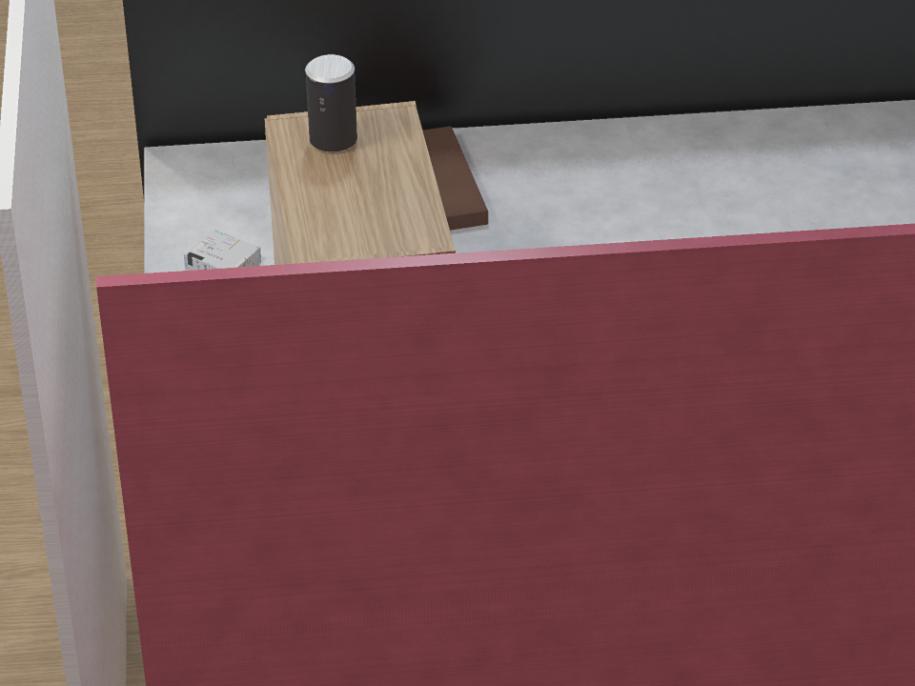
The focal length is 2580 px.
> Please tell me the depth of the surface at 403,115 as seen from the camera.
About 3.60 m from the camera.
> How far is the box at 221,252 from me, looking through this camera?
About 3.79 m from the camera.
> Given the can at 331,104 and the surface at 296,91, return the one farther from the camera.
The surface at 296,91 sits farther back.
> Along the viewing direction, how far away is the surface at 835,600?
Approximately 3.37 m.
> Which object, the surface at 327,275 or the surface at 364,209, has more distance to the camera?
The surface at 364,209 lies farther out.
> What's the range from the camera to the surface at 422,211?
Roughly 3.42 m.
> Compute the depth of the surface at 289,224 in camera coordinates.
Roughly 3.41 m from the viewpoint.
